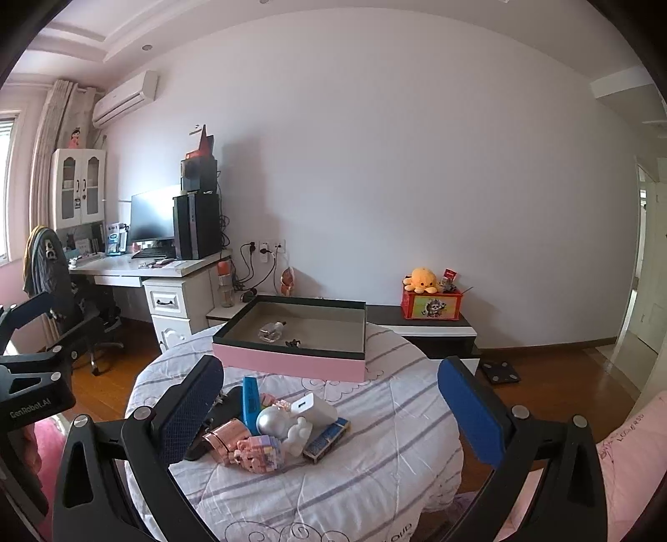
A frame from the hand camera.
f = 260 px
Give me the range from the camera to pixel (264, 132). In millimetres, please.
1359 mm

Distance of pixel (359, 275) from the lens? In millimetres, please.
1544 mm

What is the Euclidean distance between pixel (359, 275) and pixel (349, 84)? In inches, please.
48.1 in

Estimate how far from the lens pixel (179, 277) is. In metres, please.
1.114 m

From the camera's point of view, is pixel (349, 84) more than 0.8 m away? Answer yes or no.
Yes

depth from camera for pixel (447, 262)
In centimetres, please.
145.7 cm

